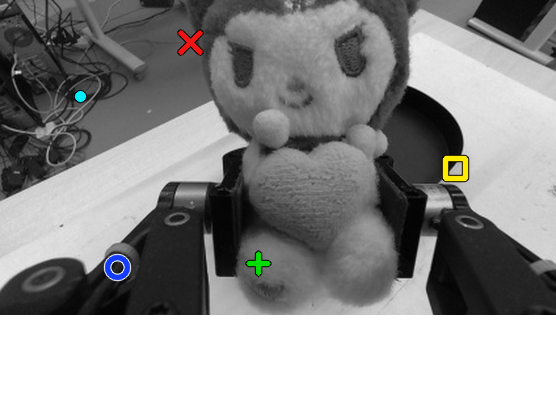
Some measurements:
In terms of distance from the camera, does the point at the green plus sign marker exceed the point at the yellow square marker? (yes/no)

no

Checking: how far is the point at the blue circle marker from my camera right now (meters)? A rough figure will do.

0.06

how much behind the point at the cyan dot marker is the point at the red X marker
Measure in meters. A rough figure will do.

0.29

